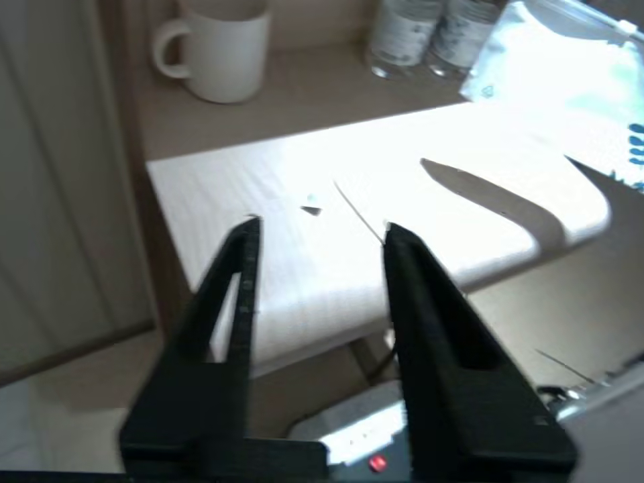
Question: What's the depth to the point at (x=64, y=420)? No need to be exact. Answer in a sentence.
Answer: Seen from the camera, the point at (x=64, y=420) lies at a depth of 0.86 m.

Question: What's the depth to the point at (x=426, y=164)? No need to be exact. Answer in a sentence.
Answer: Seen from the camera, the point at (x=426, y=164) lies at a depth of 0.46 m.

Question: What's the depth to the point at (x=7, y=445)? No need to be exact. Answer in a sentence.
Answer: Seen from the camera, the point at (x=7, y=445) lies at a depth of 0.82 m.

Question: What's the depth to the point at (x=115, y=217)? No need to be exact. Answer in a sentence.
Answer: Seen from the camera, the point at (x=115, y=217) lies at a depth of 0.57 m.

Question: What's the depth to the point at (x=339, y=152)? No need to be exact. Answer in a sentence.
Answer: Seen from the camera, the point at (x=339, y=152) lies at a depth of 0.44 m.

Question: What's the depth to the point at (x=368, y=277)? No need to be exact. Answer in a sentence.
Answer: Seen from the camera, the point at (x=368, y=277) lies at a depth of 0.37 m.

